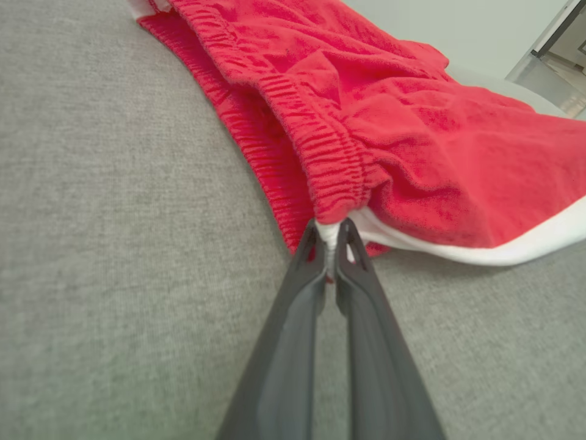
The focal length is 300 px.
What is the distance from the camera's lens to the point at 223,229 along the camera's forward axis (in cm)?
10.6

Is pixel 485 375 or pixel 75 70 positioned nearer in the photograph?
pixel 485 375

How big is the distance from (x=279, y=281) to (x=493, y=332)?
91mm

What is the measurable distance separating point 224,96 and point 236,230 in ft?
0.242

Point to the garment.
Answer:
(450, 147)

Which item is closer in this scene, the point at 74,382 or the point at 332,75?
the point at 74,382

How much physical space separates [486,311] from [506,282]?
0.026 meters

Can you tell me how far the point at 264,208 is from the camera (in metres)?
0.117

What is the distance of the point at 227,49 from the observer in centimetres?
14.5

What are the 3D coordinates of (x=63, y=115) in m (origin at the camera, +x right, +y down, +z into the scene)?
(-0.086, -0.039, 0.115)

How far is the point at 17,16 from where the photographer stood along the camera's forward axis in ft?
0.478

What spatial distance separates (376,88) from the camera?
16.9 cm

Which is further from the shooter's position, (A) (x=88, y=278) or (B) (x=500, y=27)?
(B) (x=500, y=27)

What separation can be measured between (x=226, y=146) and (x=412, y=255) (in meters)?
0.093

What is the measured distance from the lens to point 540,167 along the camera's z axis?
14.0cm

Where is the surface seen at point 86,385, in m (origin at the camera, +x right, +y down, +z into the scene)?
(-0.048, 0.039, 0.073)

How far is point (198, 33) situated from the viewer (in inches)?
5.80

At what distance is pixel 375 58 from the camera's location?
171 millimetres
